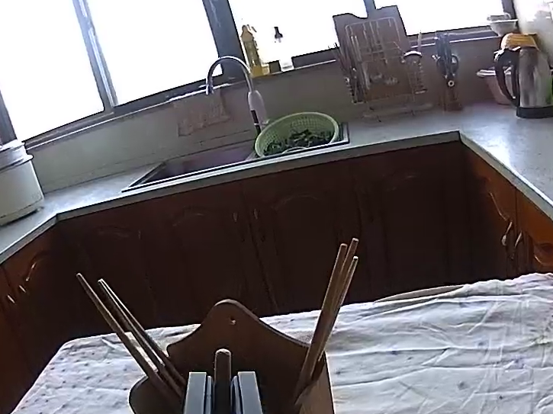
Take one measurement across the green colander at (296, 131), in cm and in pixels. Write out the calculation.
Real size ≈ 31.2 cm
Endpoints: (255, 140), (339, 123)
Size in the image = √((339 − 255)² + (140 − 123)²) = 86 px
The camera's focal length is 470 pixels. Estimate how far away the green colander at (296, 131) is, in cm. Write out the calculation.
Depth = focal length × real size / size in the image = 470 × 31.2 / 86 = 170.5 cm
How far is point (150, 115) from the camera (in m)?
2.02
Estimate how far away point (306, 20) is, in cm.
184.6
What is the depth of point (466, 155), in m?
1.20
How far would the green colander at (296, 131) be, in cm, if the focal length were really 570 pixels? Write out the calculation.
Depth = focal length × real size / size in the image = 570 × 31.2 / 86 = 206.8 cm
